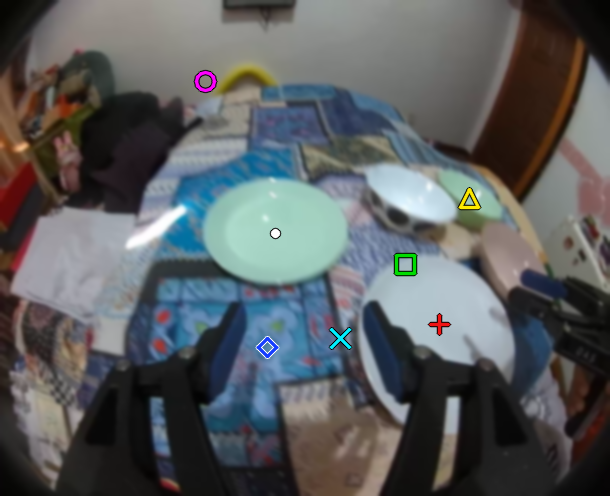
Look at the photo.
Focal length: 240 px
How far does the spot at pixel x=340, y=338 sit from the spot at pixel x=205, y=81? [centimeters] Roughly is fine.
I get 149 centimetres.

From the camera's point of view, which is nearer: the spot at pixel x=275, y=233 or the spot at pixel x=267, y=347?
It's the spot at pixel x=267, y=347.

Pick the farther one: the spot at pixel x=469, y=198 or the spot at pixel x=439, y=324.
My answer is the spot at pixel x=469, y=198.

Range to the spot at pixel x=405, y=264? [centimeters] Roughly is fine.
Estimated at 23 centimetres.

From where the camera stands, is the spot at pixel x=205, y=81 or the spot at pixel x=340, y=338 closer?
That would be the spot at pixel x=340, y=338.

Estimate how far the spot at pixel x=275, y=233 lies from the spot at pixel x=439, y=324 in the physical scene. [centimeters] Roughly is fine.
Around 22 centimetres, point to point.

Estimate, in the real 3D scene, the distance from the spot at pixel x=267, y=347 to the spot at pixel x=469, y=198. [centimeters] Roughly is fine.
Around 43 centimetres.

